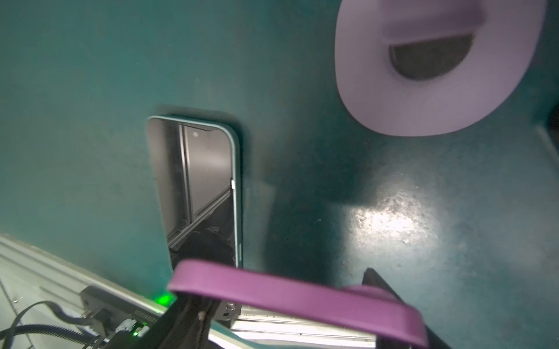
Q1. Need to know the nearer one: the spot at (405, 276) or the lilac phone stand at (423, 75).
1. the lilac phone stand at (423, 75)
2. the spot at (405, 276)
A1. 1

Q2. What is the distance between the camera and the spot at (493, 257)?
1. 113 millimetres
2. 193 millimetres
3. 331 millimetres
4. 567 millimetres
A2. 1

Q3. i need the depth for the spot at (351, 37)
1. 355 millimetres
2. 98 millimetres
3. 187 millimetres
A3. 2

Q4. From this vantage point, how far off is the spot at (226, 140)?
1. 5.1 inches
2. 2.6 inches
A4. 1

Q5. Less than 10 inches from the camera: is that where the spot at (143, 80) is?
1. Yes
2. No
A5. 1

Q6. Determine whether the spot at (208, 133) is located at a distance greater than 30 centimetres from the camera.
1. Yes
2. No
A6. 2

